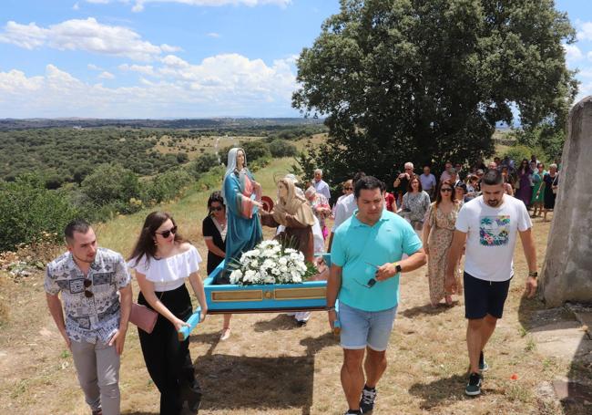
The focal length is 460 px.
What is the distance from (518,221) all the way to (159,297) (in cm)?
313

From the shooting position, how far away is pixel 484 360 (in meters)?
4.88

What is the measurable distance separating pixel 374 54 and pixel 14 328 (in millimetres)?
14045

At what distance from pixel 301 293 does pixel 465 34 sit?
14.4 m

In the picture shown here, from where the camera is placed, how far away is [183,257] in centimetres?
387

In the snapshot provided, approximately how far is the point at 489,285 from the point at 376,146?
46.4ft

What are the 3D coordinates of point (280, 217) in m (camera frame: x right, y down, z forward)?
(-0.19, 0.12, 5.42)

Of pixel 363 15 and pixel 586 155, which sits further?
pixel 363 15

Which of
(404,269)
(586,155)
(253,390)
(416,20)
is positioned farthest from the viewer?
(416,20)

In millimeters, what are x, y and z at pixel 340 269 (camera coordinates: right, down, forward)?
(346, 485, 3607)

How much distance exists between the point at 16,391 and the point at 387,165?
15080mm

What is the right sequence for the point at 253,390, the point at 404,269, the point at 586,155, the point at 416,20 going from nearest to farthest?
1. the point at 404,269
2. the point at 253,390
3. the point at 586,155
4. the point at 416,20

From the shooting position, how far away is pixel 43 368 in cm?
565

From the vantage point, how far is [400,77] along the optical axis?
56.9ft

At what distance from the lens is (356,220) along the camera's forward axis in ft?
11.6

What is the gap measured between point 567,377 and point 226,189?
3.93 metres

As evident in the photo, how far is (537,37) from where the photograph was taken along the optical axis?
52.3ft

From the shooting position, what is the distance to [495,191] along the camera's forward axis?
12.8 ft

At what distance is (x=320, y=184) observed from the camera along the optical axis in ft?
32.9

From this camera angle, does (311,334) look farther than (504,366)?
Yes

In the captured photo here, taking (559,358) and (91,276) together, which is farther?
(559,358)

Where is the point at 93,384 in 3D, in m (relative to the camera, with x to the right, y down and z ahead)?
(-1.63, 1.42, 3.70)

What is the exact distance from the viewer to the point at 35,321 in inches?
278
